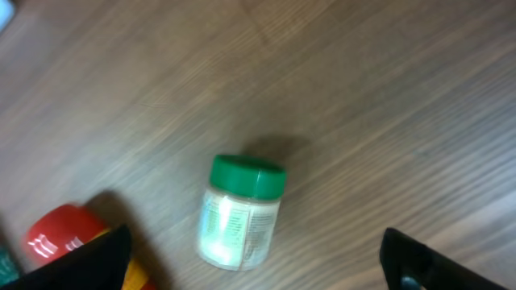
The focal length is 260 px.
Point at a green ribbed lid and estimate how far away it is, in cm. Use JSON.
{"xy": [246, 176], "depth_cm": 20.4}
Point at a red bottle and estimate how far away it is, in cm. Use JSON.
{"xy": [68, 226], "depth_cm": 25.7}
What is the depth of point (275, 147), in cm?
26.4
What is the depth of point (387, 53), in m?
0.24
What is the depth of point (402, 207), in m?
0.25
